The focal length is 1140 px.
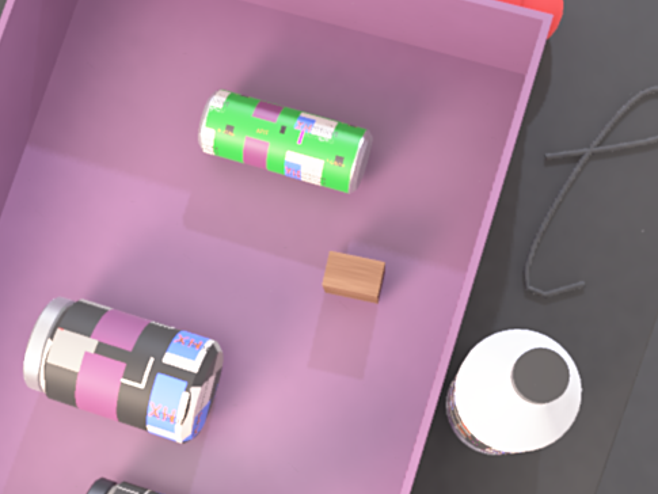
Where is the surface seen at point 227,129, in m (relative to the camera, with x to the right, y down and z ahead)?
(-0.081, -0.094, 0.911)

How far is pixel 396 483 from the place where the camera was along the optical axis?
90.1 centimetres

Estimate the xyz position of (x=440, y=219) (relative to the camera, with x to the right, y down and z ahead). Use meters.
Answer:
(0.090, -0.023, 0.939)

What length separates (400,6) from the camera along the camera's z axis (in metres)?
0.895

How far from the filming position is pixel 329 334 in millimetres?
926

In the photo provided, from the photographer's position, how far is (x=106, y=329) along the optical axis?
2.826 feet

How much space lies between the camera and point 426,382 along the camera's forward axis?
0.915 meters

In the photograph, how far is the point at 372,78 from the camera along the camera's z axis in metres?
0.965

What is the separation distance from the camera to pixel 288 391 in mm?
920

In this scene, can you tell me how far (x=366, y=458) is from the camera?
0.906 metres

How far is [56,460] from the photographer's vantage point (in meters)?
0.920
